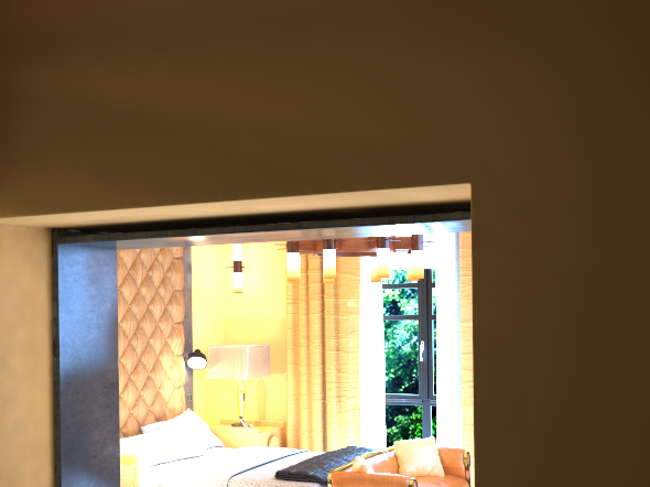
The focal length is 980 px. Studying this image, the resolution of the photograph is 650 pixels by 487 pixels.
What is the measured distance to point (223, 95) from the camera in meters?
4.37

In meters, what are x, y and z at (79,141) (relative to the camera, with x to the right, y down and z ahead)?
(-1.17, -0.49, 4.65)

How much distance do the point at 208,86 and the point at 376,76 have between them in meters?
0.78

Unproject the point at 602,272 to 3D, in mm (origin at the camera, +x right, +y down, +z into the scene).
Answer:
(1024, 112, 3712)

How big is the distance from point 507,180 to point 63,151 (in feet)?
7.01

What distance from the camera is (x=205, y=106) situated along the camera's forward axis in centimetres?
440

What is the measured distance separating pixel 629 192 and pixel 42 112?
2.74 meters

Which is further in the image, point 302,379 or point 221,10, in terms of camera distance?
point 302,379

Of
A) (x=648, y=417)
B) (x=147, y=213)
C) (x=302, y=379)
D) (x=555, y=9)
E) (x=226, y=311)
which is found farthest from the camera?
(x=226, y=311)

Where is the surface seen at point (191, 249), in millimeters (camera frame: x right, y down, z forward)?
(-1250, 55, 9078)

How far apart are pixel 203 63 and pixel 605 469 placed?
2409mm

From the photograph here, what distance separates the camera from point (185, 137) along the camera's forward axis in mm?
4430

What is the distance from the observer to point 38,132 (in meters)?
4.75

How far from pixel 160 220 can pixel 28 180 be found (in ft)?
2.34

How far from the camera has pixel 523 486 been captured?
3.76m

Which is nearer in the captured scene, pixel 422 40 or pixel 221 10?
pixel 422 40

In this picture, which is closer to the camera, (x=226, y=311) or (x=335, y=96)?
(x=335, y=96)

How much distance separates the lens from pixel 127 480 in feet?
22.3

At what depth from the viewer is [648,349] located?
3.63 meters

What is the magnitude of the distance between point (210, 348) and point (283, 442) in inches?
46.7

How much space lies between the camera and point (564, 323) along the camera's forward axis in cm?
375

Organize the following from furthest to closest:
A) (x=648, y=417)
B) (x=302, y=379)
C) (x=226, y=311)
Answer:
(x=226, y=311), (x=302, y=379), (x=648, y=417)

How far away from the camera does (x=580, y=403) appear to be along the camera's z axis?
3705 mm
